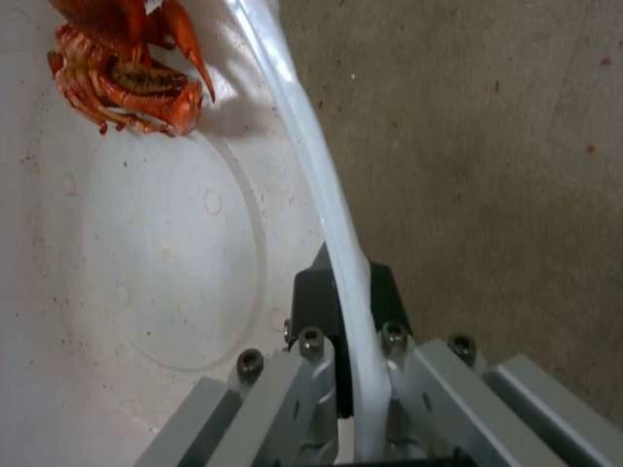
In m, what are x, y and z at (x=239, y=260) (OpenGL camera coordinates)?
(-0.040, -0.010, -0.169)

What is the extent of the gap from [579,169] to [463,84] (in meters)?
0.251

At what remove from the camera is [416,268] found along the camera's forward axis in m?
0.722

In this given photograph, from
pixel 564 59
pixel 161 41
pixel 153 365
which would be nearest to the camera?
pixel 161 41

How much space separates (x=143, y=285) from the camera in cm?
18.4

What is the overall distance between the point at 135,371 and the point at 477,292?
687 mm

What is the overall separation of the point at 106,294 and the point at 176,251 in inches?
2.14

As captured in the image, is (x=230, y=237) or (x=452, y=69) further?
(x=452, y=69)

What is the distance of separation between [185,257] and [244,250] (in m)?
0.035

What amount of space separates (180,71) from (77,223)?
0.096m

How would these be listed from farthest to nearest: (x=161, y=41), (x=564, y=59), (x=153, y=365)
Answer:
1. (x=564, y=59)
2. (x=153, y=365)
3. (x=161, y=41)

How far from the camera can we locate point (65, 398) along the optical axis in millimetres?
185

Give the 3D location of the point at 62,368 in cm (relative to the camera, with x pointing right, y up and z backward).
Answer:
(-15.0, -5.9, -18.7)

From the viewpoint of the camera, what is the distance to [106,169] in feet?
0.573

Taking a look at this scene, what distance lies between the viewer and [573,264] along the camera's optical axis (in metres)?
0.643

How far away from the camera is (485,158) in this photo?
2.131 ft

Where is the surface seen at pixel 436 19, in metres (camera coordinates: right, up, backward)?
(0.243, 0.323, -0.630)

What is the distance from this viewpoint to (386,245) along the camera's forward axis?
73.2 cm

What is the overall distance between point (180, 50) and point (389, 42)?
60.7 centimetres

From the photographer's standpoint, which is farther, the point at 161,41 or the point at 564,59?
the point at 564,59

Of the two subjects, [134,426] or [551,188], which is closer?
[134,426]

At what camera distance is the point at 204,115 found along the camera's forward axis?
0.512ft

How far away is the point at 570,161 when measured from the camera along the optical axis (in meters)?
0.615
